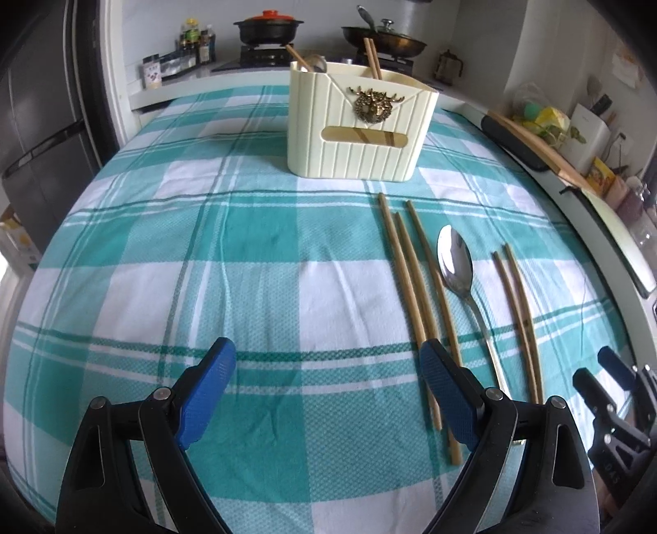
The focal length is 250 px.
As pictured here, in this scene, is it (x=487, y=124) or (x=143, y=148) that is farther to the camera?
(x=487, y=124)

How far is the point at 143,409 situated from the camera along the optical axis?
0.056 meters

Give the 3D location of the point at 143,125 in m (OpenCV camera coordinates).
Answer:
(-0.573, -0.460, 0.539)

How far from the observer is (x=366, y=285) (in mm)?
199

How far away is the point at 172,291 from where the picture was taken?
0.574ft

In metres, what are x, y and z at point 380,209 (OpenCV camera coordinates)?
(0.057, -0.066, 0.259)

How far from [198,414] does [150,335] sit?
0.386ft

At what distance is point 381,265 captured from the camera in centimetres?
21.2

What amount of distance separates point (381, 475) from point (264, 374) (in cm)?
9.8

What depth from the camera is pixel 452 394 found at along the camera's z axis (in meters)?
0.077

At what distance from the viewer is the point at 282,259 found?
0.206 meters

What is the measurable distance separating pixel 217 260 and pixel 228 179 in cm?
12.4

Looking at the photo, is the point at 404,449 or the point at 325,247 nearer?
the point at 404,449

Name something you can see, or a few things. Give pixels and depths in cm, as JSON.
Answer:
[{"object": "metal spoon", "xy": [456, 263], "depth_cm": 20.5}, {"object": "checked tablecloth", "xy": [246, 267], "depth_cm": 19.8}, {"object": "cream utensil holder", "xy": [357, 131], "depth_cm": 23.8}]

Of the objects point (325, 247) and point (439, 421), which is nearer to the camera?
point (439, 421)

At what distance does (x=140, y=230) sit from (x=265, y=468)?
0.799ft

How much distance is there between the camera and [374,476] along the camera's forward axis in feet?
0.371

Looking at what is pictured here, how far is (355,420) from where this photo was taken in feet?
0.447
